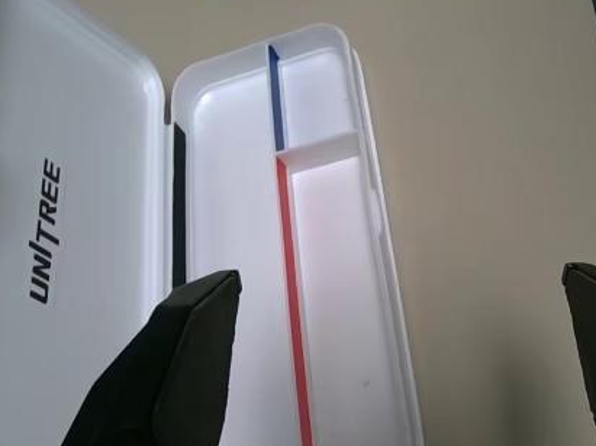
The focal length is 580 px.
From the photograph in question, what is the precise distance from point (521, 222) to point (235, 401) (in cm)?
12.3

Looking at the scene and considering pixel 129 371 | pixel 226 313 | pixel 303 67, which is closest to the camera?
pixel 129 371

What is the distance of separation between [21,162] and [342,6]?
0.529 feet

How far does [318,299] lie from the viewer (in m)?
0.216

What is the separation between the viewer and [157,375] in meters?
0.089

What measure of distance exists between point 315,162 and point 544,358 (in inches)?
4.69

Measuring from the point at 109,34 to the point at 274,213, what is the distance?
103 mm

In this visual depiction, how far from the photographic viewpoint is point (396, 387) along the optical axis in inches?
7.57

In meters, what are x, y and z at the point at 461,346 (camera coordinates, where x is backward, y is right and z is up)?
(-0.192, 0.057, -0.043)

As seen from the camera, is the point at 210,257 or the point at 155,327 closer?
the point at 155,327

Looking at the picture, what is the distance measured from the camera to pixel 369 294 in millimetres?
210

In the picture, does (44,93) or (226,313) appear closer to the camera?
(226,313)

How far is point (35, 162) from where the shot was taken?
8.20 inches

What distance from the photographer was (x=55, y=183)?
21.3 centimetres

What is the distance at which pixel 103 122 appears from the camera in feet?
0.793

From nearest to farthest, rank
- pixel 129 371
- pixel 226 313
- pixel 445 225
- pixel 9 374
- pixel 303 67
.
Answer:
pixel 129 371
pixel 226 313
pixel 9 374
pixel 445 225
pixel 303 67

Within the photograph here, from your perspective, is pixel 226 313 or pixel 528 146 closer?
pixel 226 313

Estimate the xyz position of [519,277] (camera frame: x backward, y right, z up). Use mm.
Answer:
(-196, 78, -19)

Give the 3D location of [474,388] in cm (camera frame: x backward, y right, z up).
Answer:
(-18.5, 5.9, -5.6)

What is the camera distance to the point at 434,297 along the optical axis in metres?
0.204

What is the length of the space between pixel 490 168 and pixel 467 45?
0.062 m

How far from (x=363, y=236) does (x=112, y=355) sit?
10.0 cm

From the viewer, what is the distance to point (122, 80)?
0.846 feet
